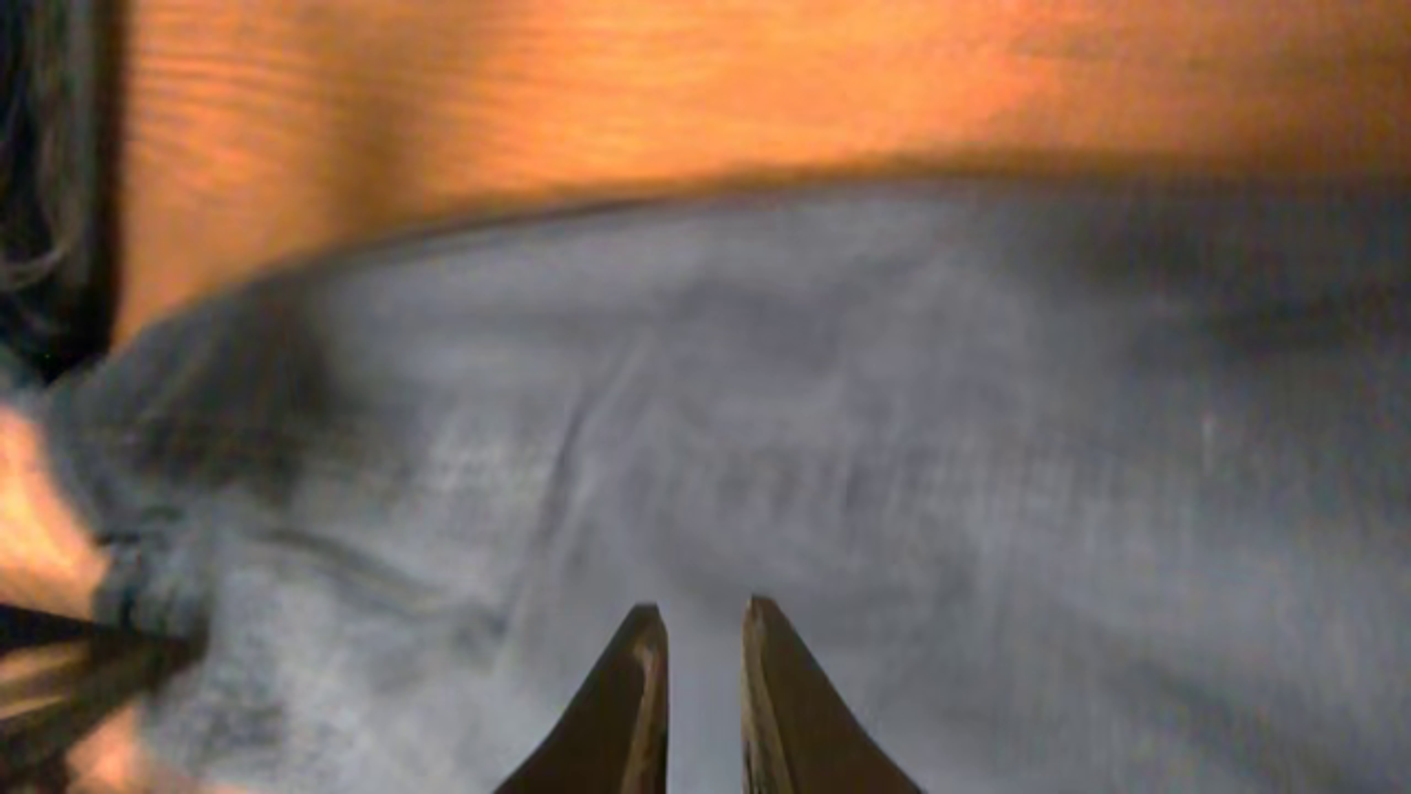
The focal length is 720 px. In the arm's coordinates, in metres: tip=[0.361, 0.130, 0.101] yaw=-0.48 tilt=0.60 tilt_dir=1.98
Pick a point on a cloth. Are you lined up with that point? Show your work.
Cloth: at (927, 398)
Going straight down, the gripper lands at: (896, 497)
Gap right in the image ≈ 0.007 m
Gap up in the image ≈ 0.027 m
Image right, in the arm's axes = (cos(yaw), sin(yaw)) = (cos(-0.48), sin(-0.48)) = (0.887, -0.462)
Image up, in the arm's axes = (-sin(yaw), cos(yaw)) = (0.462, 0.887)
Move = gap right × image right + gap up × image up = 0.007 × (0.887, -0.462) + 0.027 × (0.462, 0.887) = (0.019, 0.021) m
Target = tip + move = (0.361, 0.130) + (0.019, 0.021) = (0.380, 0.151) m
Distance to move = √(0.019² + 0.021²) = 0.028 m
Lined up (within 0.02 m)? 0.028 ≥ 0.02, so no
